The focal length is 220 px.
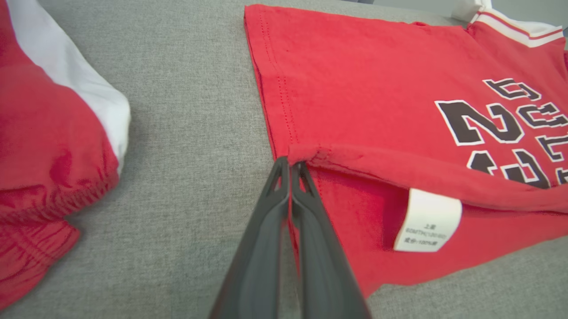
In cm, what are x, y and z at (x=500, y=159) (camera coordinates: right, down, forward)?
(17.1, 0.5, 16.1)

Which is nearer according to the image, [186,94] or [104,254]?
[104,254]

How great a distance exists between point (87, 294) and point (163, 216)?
4.8 centimetres

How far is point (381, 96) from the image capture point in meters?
0.171

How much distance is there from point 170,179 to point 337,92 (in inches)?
5.07

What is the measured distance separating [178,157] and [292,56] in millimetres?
116

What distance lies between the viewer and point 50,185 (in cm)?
8.0

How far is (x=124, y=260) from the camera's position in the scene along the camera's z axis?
0.104 meters

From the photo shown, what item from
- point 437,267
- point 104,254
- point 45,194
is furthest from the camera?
point 437,267

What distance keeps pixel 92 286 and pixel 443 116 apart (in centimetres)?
25.1

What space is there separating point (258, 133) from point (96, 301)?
0.118 m

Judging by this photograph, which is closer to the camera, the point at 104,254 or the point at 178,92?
the point at 104,254

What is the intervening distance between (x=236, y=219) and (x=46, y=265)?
0.086m

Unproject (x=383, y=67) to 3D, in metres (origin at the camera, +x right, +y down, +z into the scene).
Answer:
(0.088, -0.075, 0.187)

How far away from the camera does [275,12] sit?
18.5 centimetres

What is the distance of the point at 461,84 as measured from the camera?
0.192 meters

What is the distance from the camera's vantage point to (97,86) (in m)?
0.119

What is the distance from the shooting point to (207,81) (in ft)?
0.501

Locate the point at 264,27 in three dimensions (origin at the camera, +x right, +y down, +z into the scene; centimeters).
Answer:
(-1.5, -10.6, 18.0)

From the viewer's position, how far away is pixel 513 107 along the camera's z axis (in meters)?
0.190

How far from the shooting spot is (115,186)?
11.6 centimetres

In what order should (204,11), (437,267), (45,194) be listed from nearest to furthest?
1. (45,194)
2. (437,267)
3. (204,11)

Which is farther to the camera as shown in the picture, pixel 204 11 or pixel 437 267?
pixel 204 11
